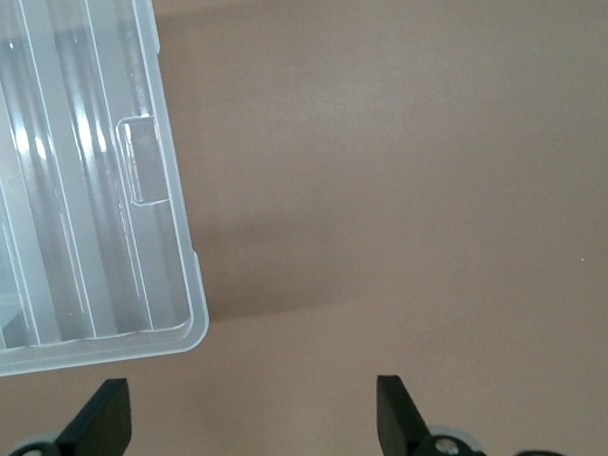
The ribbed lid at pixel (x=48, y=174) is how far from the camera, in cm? 58.1 cm
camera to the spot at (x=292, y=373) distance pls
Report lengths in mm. 662 mm
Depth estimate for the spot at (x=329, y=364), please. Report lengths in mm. 662 mm
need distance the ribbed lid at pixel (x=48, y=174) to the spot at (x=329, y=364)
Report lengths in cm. 46.8 cm
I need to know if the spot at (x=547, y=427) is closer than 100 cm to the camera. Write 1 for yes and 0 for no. 1
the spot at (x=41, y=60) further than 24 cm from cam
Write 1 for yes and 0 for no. 1
